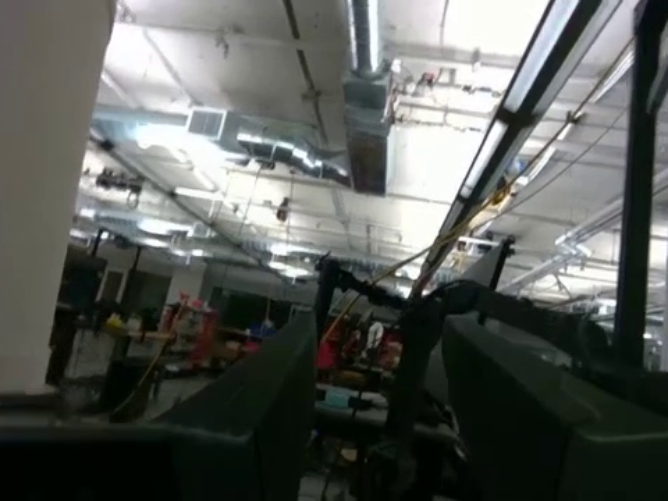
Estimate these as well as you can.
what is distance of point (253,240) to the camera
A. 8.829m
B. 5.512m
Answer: B
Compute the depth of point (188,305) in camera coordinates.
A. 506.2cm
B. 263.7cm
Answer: A
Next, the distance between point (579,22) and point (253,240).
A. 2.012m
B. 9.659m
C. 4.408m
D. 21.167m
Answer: C
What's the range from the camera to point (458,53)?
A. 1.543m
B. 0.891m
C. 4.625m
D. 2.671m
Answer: D
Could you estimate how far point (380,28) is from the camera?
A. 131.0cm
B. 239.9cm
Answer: B
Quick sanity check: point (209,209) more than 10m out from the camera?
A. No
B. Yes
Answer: A
